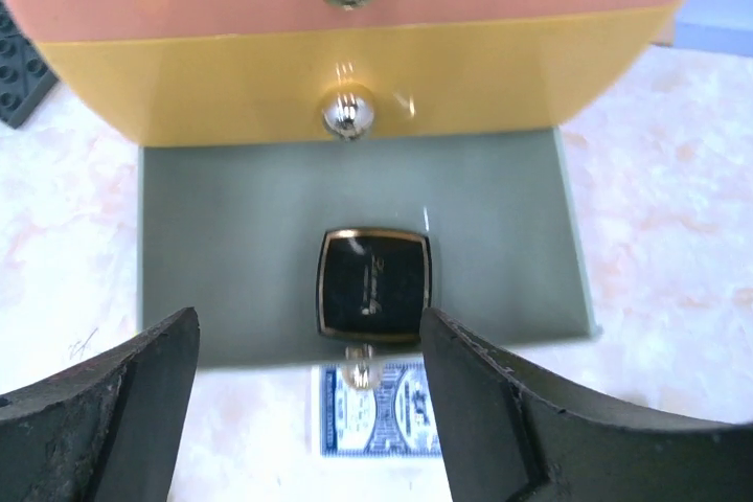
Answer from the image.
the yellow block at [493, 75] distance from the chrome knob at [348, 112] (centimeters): 6
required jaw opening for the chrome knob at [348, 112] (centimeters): 2
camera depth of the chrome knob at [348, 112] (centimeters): 18
